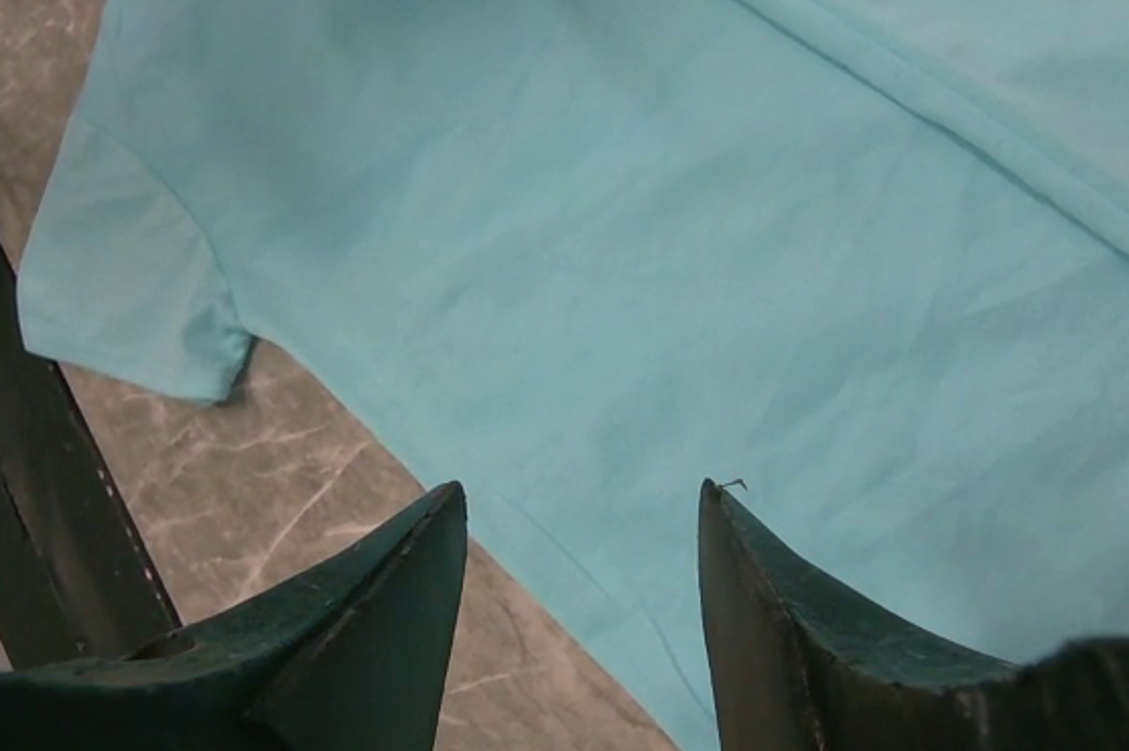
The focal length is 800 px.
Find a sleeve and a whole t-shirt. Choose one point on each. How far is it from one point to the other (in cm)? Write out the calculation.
Sleeve: pixel (124, 289), depth ≈ 41.3 cm
Whole t-shirt: pixel (845, 218), depth ≈ 28.5 cm
Difference across the image ≈ 33.7 cm
Depth difference = 41.3 - 28.5 = 12.8 cm
Straight-line distance = √(difference across the image² + depth difference²) = √(33.7² + 12.8²) = 36.0 cm
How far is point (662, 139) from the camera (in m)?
0.311
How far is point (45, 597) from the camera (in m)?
0.435
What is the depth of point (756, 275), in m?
0.297
